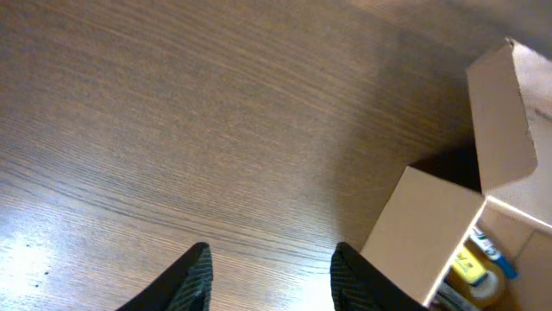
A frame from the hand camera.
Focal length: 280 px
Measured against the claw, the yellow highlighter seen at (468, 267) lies right.
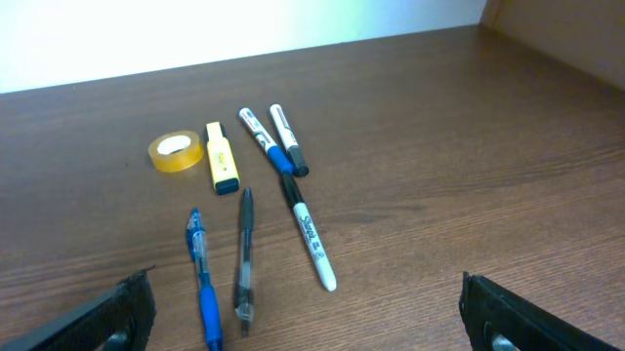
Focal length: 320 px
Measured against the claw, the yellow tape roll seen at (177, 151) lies left.
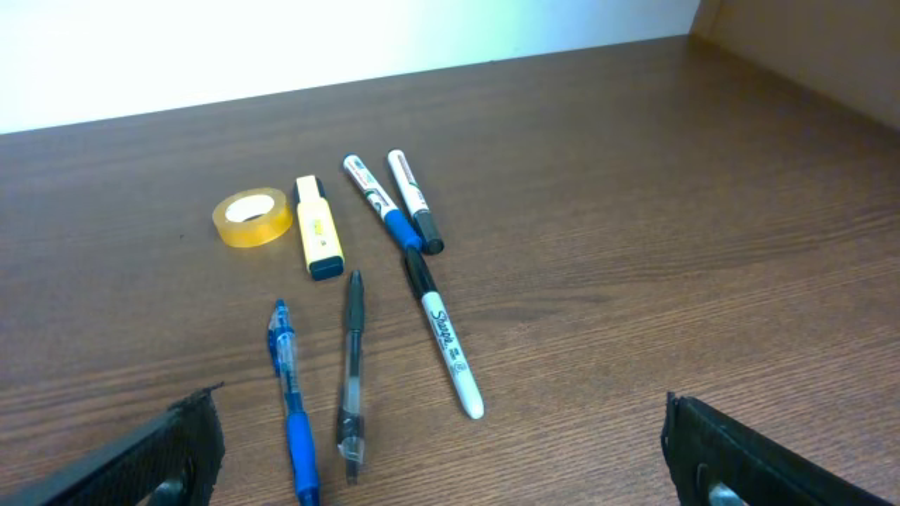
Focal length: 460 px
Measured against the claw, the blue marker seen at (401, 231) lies left.
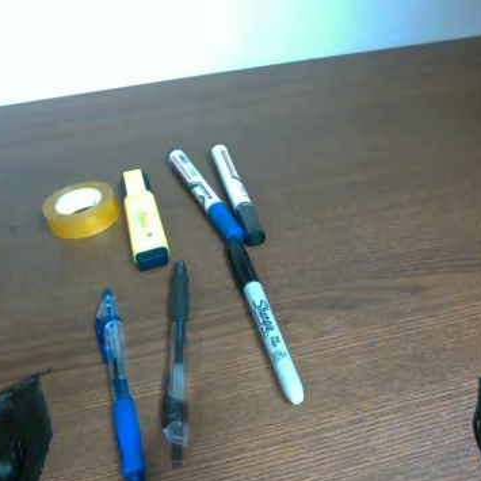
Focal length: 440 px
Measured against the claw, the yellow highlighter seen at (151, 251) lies left.
